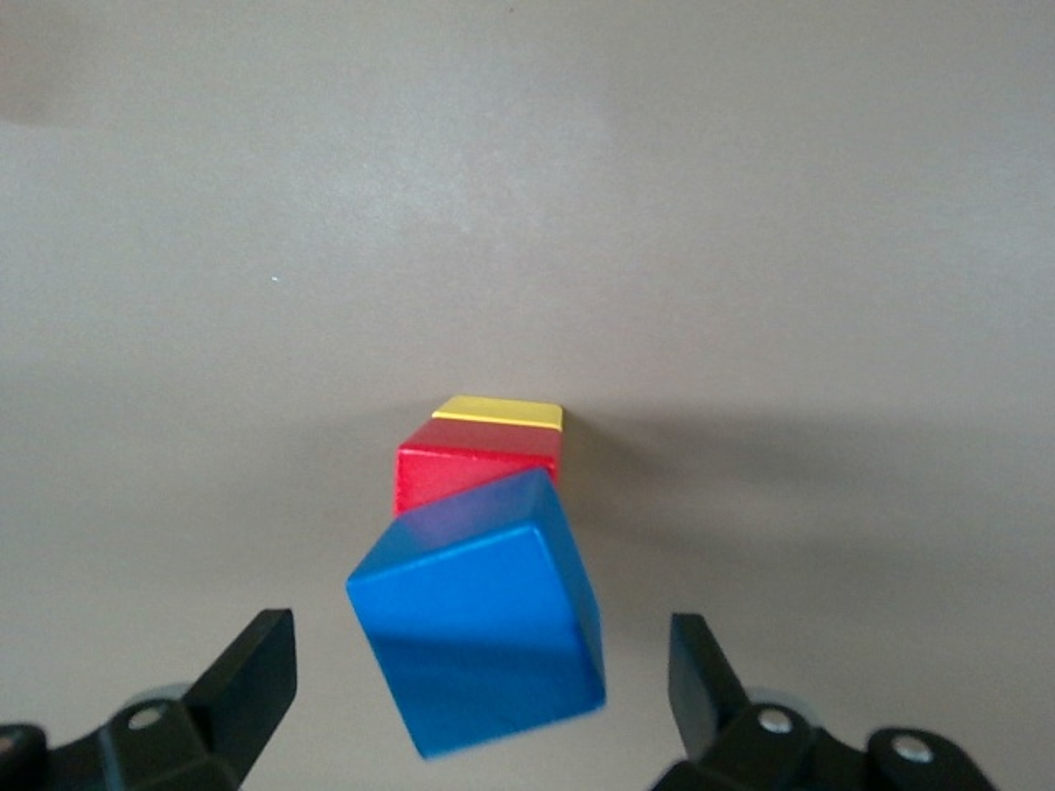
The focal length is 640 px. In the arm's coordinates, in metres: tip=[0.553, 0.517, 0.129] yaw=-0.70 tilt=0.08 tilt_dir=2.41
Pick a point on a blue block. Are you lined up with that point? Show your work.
Blue block: at (473, 602)
Going straight down, the gripper lands at: (489, 630)
Gap right in the image ≈ -0.001 m
Gap up in the image ≈ 0.015 m
Image right, in the arm's axes = (cos(yaw), sin(yaw)) = (cos(-0.70), sin(-0.70)) = (0.765, -0.644)
Image up, in the arm's axes = (-sin(yaw), cos(yaw)) = (0.644, 0.765)
Move = gap right * image right + gap up * image up = -0.001 * (0.765, -0.644) + 0.015 * (0.644, 0.765) = (0.009, 0.012) m
Goal = tip + move = (0.553, 0.517) + (0.009, 0.012) = (0.562, 0.529) m
Length of the move = sqrt(0.009^2 + 0.012^2) = 0.015 m
Lined up (within 0.02 m)? 0.015 < 0.02, so yes
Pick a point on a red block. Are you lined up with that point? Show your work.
Red block: at (449, 457)
Going straight down, the gripper lands at: (489, 630)
Gap right in the image ≈ -0.015 m
Gap up in the image ≈ 0.040 m
Image right, in the arm's axes = (cos(yaw), sin(yaw)) = (cos(-0.70), sin(-0.70)) = (0.765, -0.644)
Image up, in the arm's axes = (-sin(yaw), cos(yaw)) = (0.644, 0.765)
Move = gap right * image right + gap up * image up = -0.015 * (0.765, -0.644) + 0.040 * (0.644, 0.765) = (0.014, 0.040) m
Goal = tip + move = (0.553, 0.517) + (0.014, 0.040) = (0.567, 0.557) m
Length of the move = sqrt(0.014^2 + 0.040^2) = 0.042 m
Lined up (within 0.02 m)? 0.042 >= 0.02, so no
